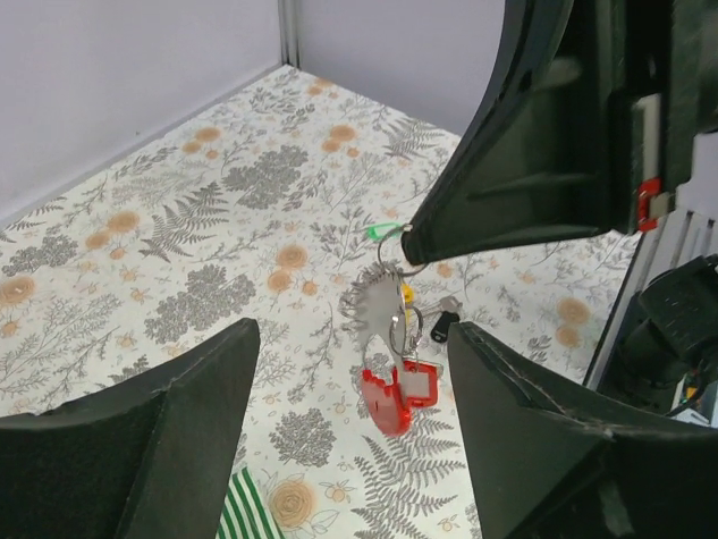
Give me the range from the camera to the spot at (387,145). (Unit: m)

0.728 m

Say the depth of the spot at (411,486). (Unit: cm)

40.3 cm

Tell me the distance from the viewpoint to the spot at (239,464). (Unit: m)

0.409 m

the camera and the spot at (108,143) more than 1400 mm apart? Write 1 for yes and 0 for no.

0

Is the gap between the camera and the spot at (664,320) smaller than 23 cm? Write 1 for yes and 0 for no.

0

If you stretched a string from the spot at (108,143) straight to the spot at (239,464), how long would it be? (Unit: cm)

54.3 cm

